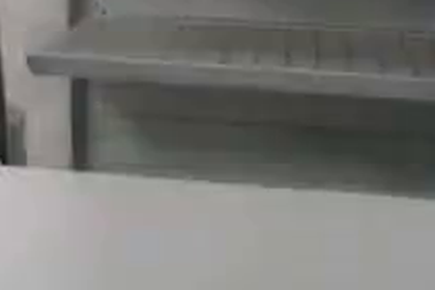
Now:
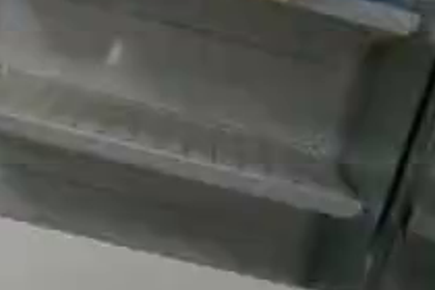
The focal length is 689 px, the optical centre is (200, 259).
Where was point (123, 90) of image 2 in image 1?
[239, 9]
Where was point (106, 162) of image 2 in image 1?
[231, 92]
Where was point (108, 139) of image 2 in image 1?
[234, 67]
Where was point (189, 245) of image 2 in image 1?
[332, 166]
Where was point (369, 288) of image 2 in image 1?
out of view
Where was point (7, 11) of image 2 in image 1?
out of view
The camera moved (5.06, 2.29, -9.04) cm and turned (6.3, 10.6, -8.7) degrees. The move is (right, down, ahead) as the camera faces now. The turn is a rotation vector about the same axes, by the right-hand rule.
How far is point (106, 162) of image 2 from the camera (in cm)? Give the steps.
In image 1: (231, 92)
Lens distortion: small
With the camera's turn undone = (231, 92) rotated by (-6.3, -10.6, 8.7) degrees = (123, 166)
Disparity in x = 123 − 106 = 17 px
Pixels from centre = 123 − 200 = -77 px
Depth = (focal length × move right − pixels from centre × move ahead) / disparity = (689 × 5.06 − (-77) × (-9.04)) / 17 = (3486.34 − 696.08) / 17 = 2790.26 / 17 = 164.1 cm
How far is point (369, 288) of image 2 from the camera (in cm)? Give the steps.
In image 1: out of view, so can't triangulate
Estimated depth ≈ 129.3 cm
